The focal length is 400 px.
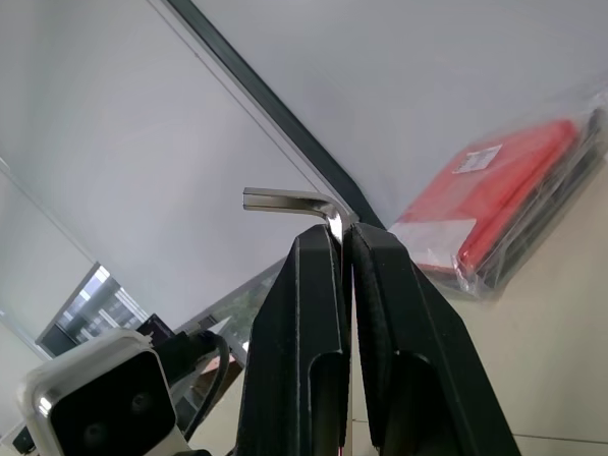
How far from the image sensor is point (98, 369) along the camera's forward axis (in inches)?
5.60

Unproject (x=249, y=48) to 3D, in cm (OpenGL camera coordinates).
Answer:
(-13.9, 45.4, -100.3)

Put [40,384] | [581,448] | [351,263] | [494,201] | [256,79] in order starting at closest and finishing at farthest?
[351,263] < [40,384] < [581,448] < [494,201] < [256,79]

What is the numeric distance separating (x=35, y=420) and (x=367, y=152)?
892mm

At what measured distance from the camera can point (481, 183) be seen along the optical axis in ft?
1.35

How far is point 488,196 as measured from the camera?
380 millimetres

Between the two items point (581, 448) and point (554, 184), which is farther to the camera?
point (554, 184)

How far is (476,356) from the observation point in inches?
2.47

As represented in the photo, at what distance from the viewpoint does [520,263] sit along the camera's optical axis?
368 mm

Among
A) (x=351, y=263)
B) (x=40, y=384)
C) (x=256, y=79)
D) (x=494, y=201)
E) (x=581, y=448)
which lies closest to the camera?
(x=351, y=263)

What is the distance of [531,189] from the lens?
1.203ft

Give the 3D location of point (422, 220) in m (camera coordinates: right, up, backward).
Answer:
(0.130, 0.008, -0.446)

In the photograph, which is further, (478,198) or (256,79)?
(256,79)

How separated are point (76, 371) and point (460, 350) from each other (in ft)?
0.44

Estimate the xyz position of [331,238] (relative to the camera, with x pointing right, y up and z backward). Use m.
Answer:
(0.006, -0.002, -0.089)

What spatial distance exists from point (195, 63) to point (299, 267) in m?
1.15

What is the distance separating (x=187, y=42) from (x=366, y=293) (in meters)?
1.15

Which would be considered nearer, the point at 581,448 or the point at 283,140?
the point at 581,448

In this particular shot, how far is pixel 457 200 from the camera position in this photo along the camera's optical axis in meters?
0.42

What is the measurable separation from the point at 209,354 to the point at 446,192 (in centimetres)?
34.4

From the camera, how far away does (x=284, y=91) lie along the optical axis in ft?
3.33

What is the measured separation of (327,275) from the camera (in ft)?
0.23

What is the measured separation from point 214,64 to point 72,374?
1.06 metres
